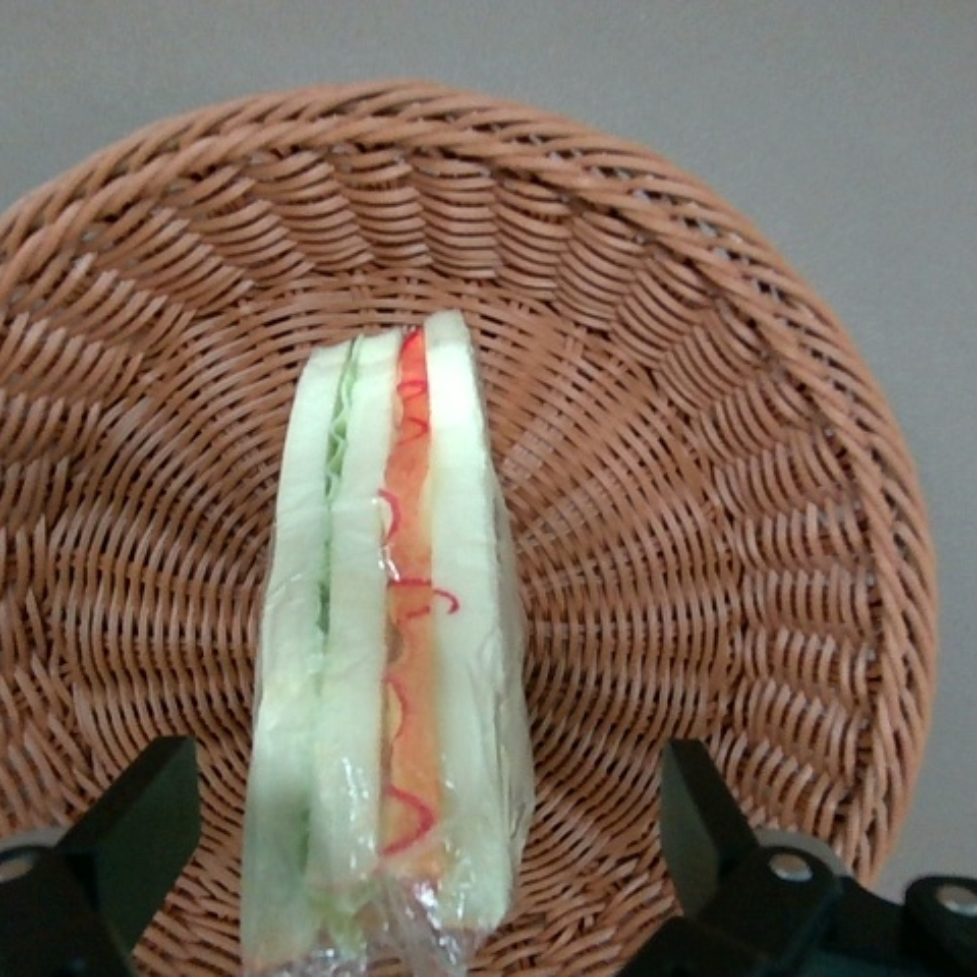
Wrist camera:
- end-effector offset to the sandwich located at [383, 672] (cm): left by 0.9; up by 2.1; back by 0.8
